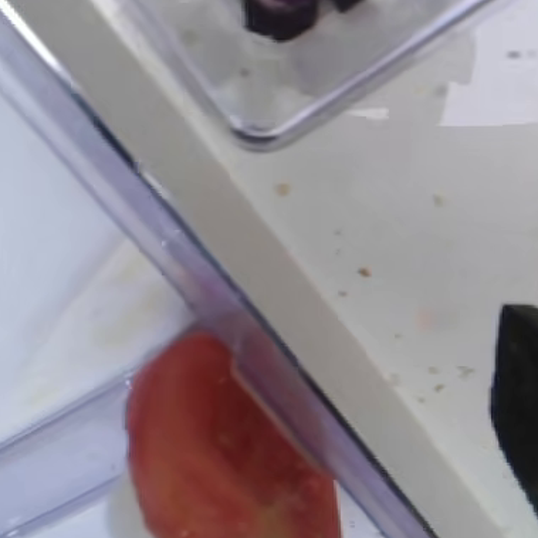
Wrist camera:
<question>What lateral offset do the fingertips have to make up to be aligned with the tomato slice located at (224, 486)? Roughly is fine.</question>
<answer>left 2 mm</answer>
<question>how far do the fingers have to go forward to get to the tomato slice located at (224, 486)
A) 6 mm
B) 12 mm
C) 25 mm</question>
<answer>C) 25 mm</answer>
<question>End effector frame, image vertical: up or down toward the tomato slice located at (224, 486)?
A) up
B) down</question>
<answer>B) down</answer>
